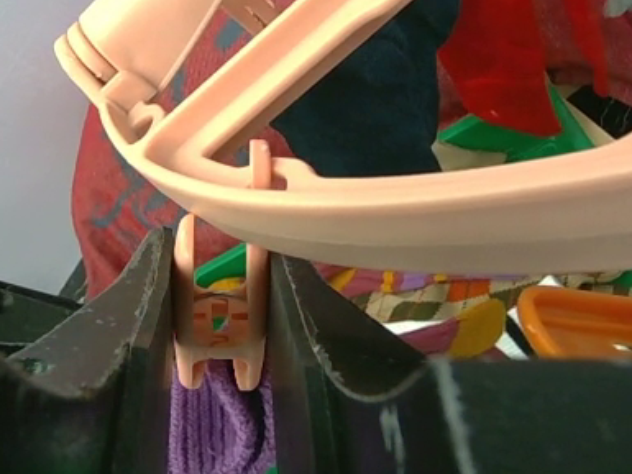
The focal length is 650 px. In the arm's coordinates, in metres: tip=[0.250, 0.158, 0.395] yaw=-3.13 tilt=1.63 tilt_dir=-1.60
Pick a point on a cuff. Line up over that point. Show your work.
Cuff: at (219, 438)
Where the gripper would land: (225, 243)
Offset right in the picture: about -0.025 m
Offset up in the picture: about -0.030 m
Picture right, in the arm's axes = (cos(yaw), sin(yaw)) = (cos(-3.13), sin(-3.13)) = (-1.000, -0.012)
Picture up, in the arm's axes = (-sin(yaw), cos(yaw)) = (0.012, -1.000)
Move = offset right * picture right + offset up * picture up = -0.025 * (-1.000, -0.012) + (-0.030) * (0.012, -1.000) = (0.025, 0.030) m
Goal = tip + move = (0.250, 0.158) + (0.025, 0.030) = (0.275, 0.188) m
Distance to move = sqrt(0.025^2 + 0.030^2) = 0.039 m
Lined up before the move (within 0.02 m)? 0.039 >= 0.02, so no
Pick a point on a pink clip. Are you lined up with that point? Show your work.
Pink clip: at (224, 309)
Where the gripper would land: (225, 243)
Offset right in the picture: about 0.006 m
Offset up in the picture: about -0.023 m
Picture right, in the arm's axes = (cos(yaw), sin(yaw)) = (cos(-3.13), sin(-3.13)) = (-1.000, -0.012)
Picture up, in the arm's axes = (-sin(yaw), cos(yaw)) = (0.012, -1.000)
Move = offset right * picture right + offset up * picture up = 0.006 * (-1.000, -0.012) + (-0.023) * (0.012, -1.000) = (-0.006, 0.023) m
Goal = tip + move = (0.250, 0.158) + (-0.006, 0.023) = (0.244, 0.181) m
Distance to move = sqrt((-0.006)^2 + 0.023^2) = 0.024 m
Lined up (within 0.02 m)? 0.024 >= 0.02, so no
